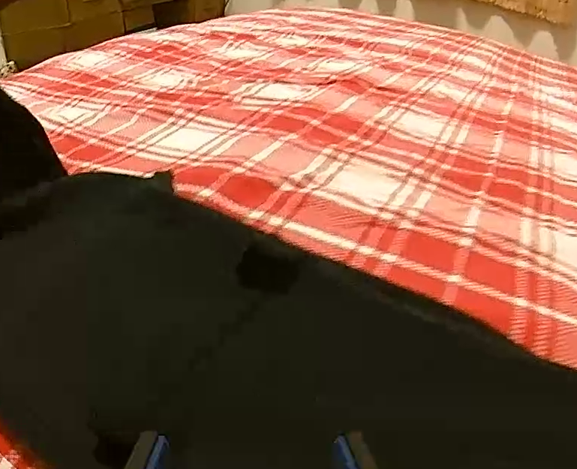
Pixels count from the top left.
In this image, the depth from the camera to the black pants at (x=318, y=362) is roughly 17.0 centimeters.
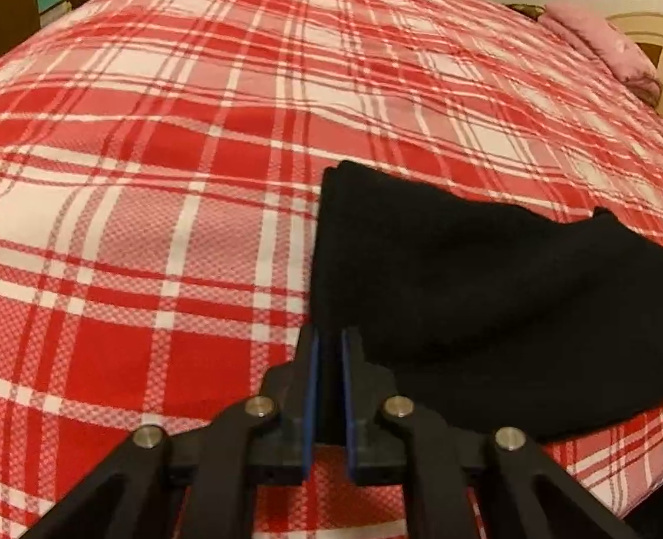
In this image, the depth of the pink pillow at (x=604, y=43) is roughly 88.5 centimeters.
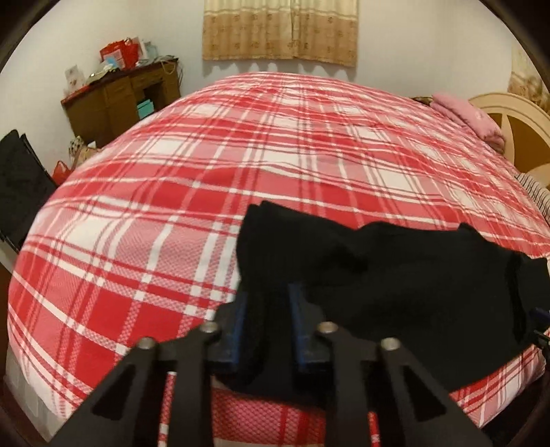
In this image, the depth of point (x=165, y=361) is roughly 6.1 centimeters.
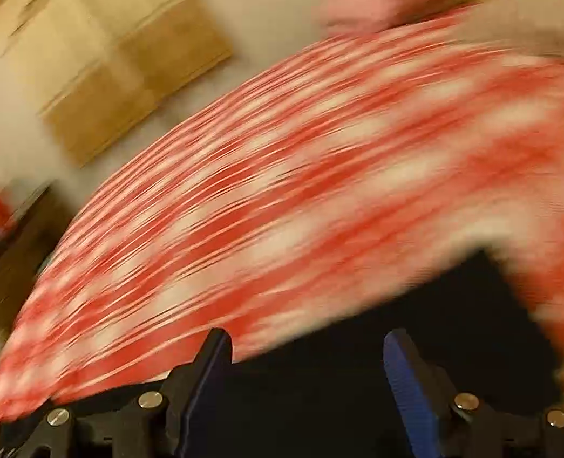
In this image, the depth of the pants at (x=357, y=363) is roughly 23.5 centimeters.
